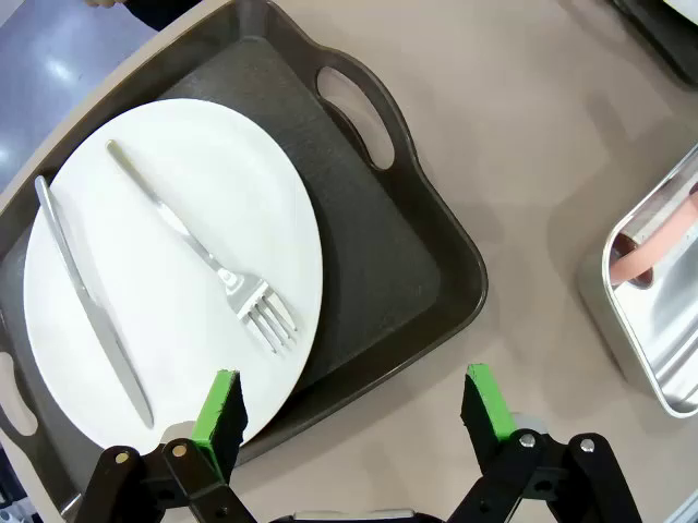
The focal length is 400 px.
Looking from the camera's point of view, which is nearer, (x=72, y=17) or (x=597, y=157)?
(x=597, y=157)

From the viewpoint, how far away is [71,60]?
1.431 meters

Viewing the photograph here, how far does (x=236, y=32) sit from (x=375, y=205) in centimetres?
18.2

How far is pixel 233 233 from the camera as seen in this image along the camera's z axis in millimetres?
242

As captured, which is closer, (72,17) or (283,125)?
(283,125)

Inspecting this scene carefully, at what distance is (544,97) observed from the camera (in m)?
0.244

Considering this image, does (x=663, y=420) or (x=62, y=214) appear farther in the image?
(x=62, y=214)

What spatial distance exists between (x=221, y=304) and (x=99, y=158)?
0.157 metres

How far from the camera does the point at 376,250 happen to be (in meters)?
0.244

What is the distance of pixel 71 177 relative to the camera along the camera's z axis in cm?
25.9

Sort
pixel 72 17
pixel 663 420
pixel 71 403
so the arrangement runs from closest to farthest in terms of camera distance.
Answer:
pixel 663 420 < pixel 71 403 < pixel 72 17

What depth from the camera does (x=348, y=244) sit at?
0.808 feet

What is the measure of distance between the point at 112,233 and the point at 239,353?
13.5 centimetres

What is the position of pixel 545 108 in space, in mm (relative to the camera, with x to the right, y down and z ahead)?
(141, -113, 243)

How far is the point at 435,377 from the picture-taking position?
0.233m

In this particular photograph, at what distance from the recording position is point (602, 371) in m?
0.219

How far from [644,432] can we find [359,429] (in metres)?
0.206

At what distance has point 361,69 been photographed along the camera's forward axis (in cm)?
22.7

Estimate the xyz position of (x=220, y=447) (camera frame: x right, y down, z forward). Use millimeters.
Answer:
(-37, 52, 103)

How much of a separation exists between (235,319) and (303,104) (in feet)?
0.508

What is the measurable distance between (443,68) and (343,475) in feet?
0.944

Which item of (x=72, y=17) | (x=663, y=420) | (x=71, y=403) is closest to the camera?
(x=663, y=420)

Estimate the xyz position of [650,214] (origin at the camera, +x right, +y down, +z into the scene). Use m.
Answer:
(0.172, -0.031, 0.178)
